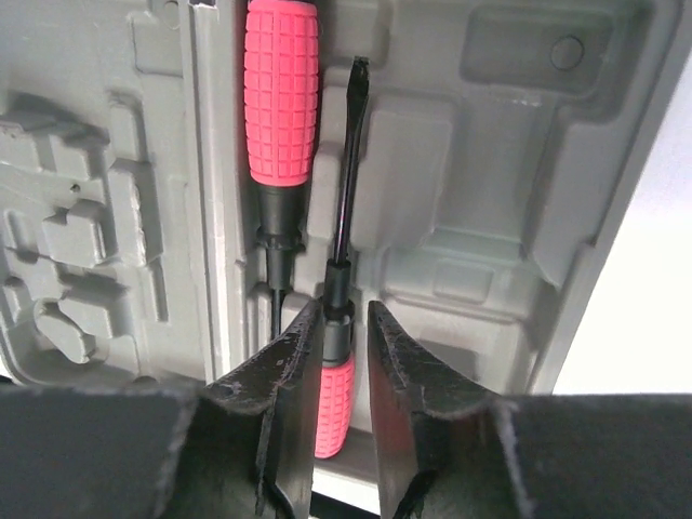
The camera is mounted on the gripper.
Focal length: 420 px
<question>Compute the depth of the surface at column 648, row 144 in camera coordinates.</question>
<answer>Estimated at 11.1 centimeters.</answer>
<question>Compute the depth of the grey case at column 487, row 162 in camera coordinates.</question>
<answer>Estimated at 12.9 centimeters.</answer>
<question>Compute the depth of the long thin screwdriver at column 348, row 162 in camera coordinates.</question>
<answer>Estimated at 13.1 centimeters.</answer>
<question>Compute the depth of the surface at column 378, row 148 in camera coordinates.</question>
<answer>Estimated at 13.0 centimeters.</answer>
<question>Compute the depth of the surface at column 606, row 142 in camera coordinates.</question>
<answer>Estimated at 11.3 centimeters.</answer>
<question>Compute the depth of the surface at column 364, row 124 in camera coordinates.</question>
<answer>Estimated at 12.8 centimeters.</answer>
